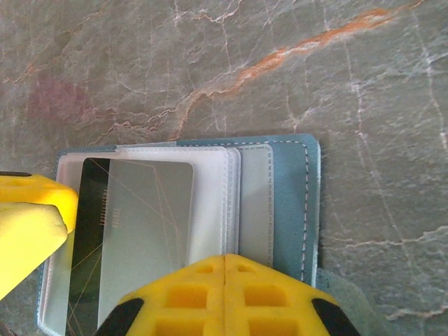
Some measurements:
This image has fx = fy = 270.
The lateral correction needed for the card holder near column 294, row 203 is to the right.
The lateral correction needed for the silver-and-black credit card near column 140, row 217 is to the left.
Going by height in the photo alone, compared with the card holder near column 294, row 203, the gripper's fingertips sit lower.
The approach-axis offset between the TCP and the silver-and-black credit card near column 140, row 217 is 2.1 cm.
